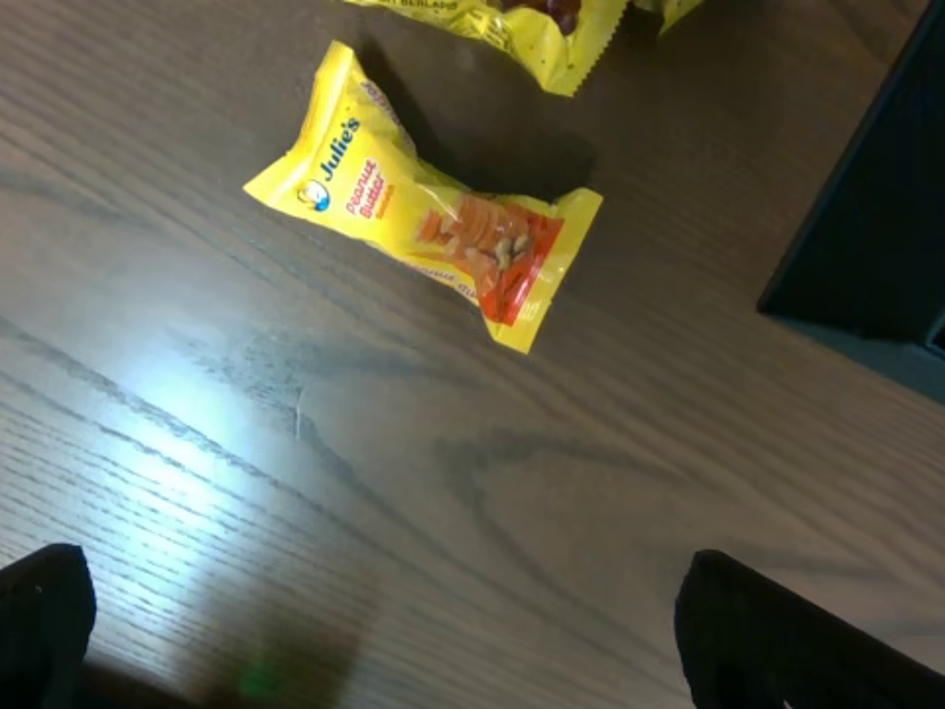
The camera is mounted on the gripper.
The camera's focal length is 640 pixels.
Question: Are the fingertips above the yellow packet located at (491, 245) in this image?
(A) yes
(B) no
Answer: B

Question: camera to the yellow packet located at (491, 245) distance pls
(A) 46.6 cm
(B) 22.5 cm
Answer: B

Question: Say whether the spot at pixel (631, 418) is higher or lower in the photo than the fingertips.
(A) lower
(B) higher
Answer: B

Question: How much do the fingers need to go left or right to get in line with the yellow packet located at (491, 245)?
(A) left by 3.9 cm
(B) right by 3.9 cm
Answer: B

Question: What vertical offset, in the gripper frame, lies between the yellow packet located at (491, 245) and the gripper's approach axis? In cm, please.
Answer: up by 0.8 cm

